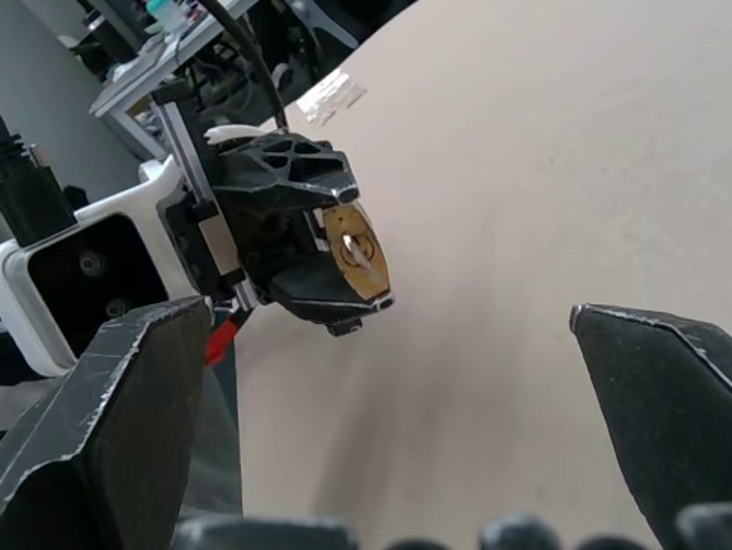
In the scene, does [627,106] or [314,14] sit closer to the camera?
[627,106]

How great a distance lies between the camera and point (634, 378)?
85 millimetres

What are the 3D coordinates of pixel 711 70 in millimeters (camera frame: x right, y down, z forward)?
(170, -101, 297)

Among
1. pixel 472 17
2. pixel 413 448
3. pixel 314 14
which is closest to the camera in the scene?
pixel 413 448

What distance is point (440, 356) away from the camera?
10.69 inches

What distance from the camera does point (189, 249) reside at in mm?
196

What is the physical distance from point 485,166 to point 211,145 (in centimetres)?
20.3

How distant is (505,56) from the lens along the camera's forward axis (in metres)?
0.439

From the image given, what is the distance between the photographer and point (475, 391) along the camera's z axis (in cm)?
24.7

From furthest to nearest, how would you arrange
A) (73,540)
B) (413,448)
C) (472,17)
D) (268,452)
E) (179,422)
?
(472,17), (268,452), (413,448), (179,422), (73,540)

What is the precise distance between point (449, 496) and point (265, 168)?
0.447 feet

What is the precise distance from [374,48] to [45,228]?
0.519 m

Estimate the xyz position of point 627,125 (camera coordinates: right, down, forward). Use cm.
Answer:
(13.2, -7.6, 30.6)

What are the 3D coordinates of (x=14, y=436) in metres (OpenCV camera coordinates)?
(-0.036, 0.017, 0.059)

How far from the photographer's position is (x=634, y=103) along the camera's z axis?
0.314 m

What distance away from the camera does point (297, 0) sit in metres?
1.417

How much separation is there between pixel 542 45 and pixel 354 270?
1.005 feet

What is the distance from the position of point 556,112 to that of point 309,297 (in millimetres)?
232

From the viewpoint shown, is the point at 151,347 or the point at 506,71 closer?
the point at 151,347

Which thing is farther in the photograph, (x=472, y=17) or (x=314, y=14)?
(x=314, y=14)

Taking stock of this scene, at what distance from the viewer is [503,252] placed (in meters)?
0.294

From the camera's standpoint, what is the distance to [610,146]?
30.1 cm

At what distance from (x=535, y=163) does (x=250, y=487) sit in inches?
8.86
